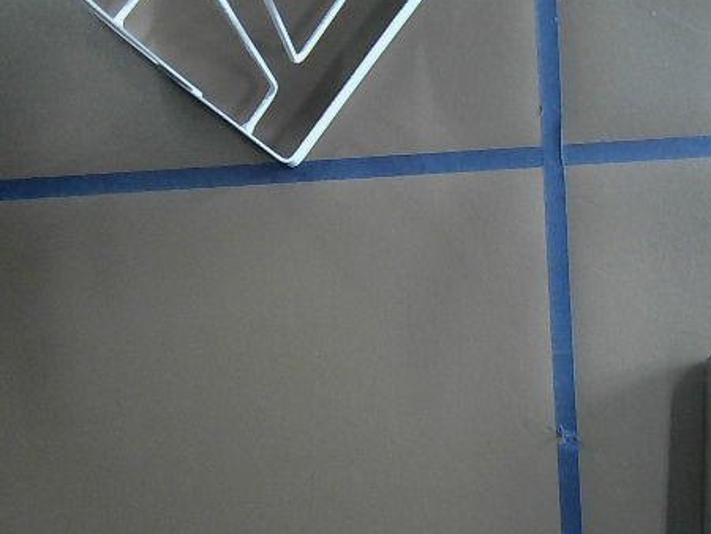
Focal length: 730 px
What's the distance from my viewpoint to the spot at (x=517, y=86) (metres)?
0.344
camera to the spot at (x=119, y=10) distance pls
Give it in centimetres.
35.7
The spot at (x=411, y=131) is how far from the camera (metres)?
0.348
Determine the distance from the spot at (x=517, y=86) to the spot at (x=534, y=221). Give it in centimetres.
6.4
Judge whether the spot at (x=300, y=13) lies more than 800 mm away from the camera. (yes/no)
No
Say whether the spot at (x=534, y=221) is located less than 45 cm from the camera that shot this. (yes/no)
Yes
